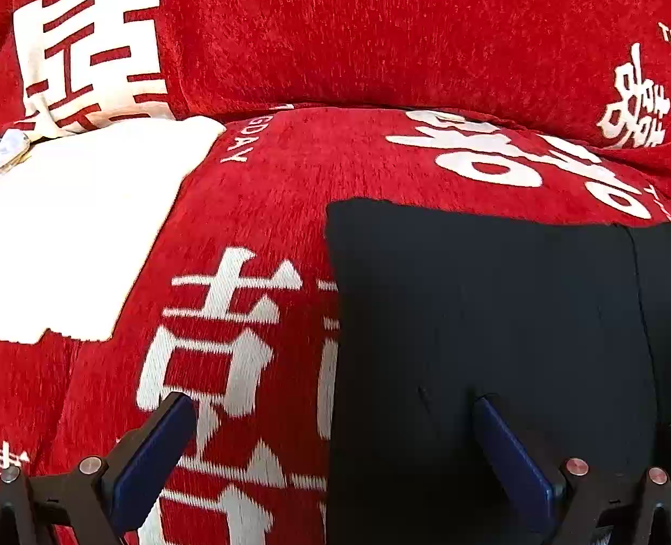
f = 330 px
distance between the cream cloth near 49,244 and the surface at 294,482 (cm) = 32.0
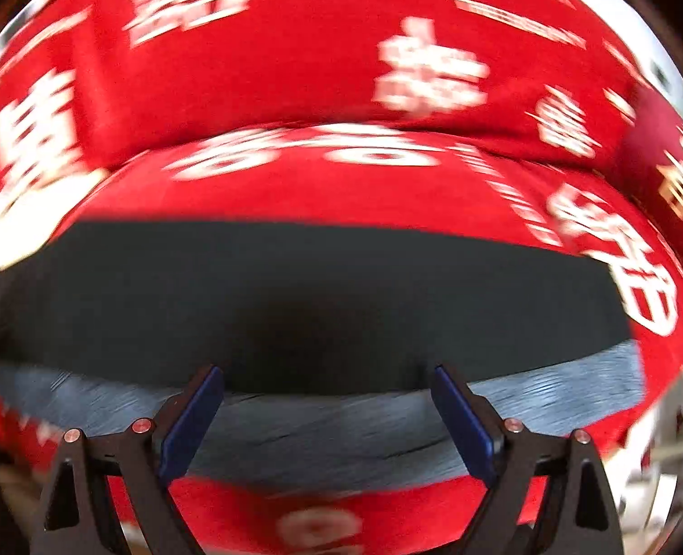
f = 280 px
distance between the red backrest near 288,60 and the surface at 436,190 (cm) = 29.8
